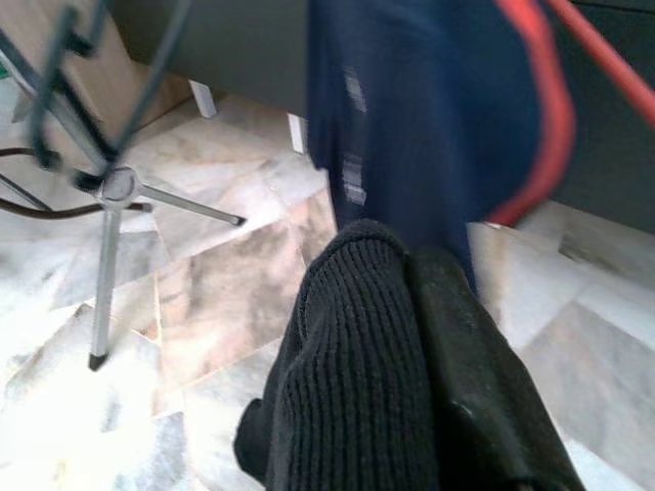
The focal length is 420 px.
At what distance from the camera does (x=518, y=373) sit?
6.4 cm

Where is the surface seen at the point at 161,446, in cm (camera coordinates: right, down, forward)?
(-29.0, 36.5, 73.2)

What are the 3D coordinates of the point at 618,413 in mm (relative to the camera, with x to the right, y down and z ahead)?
(506, 299, 710)

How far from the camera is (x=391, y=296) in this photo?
0.215 ft

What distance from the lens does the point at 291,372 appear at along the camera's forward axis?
0.062 metres

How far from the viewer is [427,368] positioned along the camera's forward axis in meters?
0.062

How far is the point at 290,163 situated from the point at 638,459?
3.271 feet

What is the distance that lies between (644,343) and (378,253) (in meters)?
0.951

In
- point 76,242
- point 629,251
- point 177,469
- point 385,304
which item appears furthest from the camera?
point 76,242

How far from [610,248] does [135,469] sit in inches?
41.99

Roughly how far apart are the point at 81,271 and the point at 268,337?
513 millimetres

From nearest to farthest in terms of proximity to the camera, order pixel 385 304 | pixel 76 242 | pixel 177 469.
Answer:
1. pixel 385 304
2. pixel 177 469
3. pixel 76 242

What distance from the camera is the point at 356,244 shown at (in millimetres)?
76

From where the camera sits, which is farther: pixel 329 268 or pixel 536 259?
pixel 536 259

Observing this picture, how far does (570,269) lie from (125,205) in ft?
3.036

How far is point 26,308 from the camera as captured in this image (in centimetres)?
94.4

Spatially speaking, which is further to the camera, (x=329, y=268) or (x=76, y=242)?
(x=76, y=242)

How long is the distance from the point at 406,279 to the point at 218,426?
0.775 metres

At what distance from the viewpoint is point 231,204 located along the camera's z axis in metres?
1.117

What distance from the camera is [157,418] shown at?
76.3 centimetres

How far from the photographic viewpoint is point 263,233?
3.397 ft

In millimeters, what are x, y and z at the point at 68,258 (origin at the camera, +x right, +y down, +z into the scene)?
(-641, 44, 1032)

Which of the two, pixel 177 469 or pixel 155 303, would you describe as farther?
pixel 155 303
